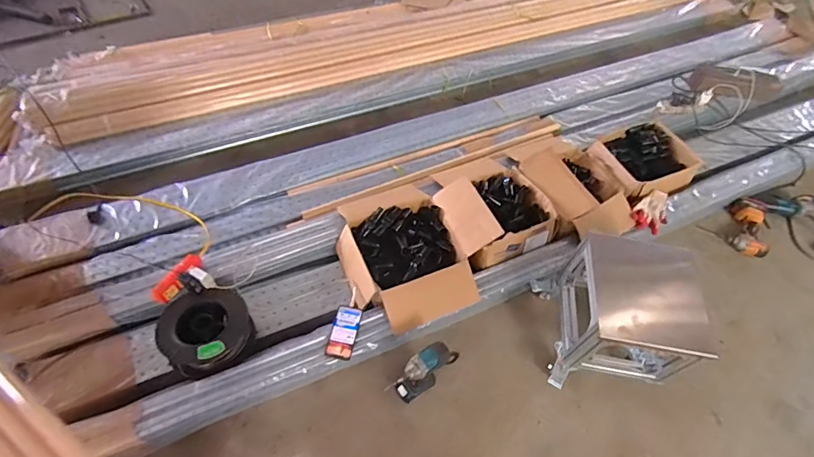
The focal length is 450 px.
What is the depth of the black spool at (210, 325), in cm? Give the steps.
Edges: (154, 333), (256, 333)
Actual size ≈ 28.9 cm
Size in the image = 256 - 154 = 102 px
Depth = focal length · actual size / size in the image = 450 · 28.9 / 102 = 127.5 cm
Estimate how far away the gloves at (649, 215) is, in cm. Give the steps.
Edges: (656, 190), (656, 235)
Actual size ≈ 17.1 cm
Size in the image = 235 - 190 = 45 px
Depth = focal length · actual size / size in the image = 450 · 17.1 / 45 = 171.0 cm
